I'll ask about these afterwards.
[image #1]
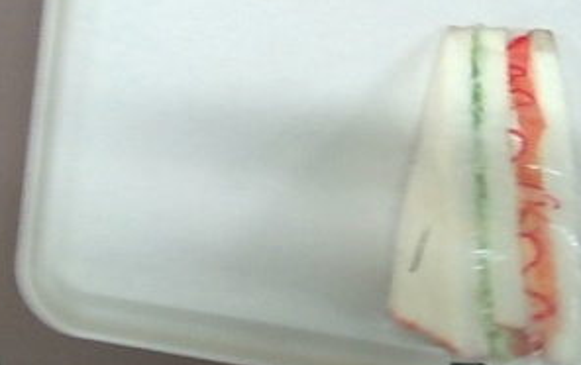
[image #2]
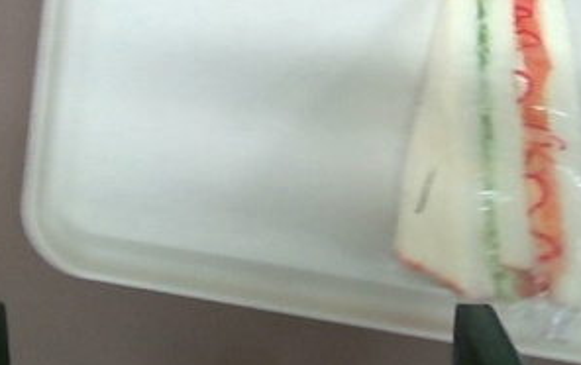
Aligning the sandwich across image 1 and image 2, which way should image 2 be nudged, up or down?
Down.
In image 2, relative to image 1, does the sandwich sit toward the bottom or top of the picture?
Top.
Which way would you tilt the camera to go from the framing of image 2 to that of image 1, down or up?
Up.
